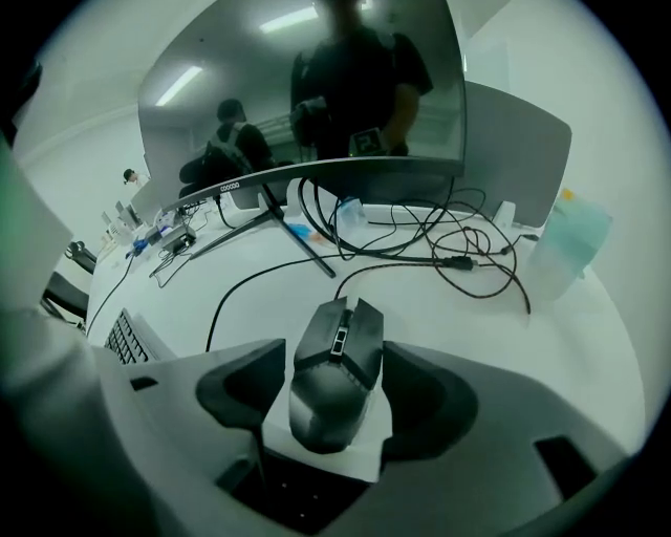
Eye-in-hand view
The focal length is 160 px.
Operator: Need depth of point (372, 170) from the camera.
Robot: About 15.5 cm.
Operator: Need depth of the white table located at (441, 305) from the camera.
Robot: About 14.9 cm.
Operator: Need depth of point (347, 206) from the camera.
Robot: About 25.1 cm.
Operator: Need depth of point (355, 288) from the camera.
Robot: About 18.0 cm.
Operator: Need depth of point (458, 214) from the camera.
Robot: About 25.8 cm.
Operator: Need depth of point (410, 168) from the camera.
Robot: About 14.3 cm.
